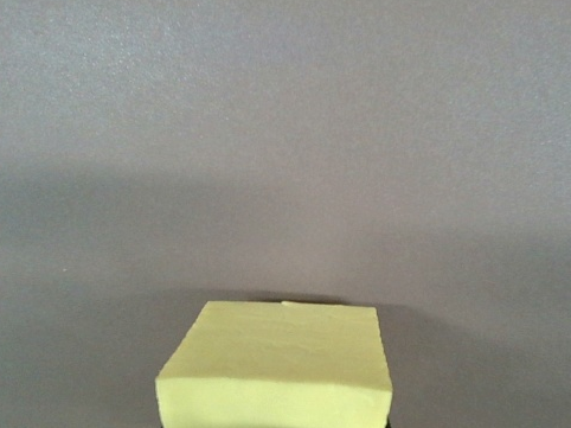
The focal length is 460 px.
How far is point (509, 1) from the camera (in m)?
0.167
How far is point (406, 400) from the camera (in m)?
0.207
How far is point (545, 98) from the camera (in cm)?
17.3
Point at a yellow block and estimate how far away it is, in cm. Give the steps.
Location: (275, 391)
Endpoints: (162, 424), (384, 424)
Size in pixels = 384 − 162 = 222 px
Physical size ≈ 5.9 cm
Depth = focal length × physical size ÷ size in pixels = 460 × 5.9 ÷ 222 = 12.2 cm
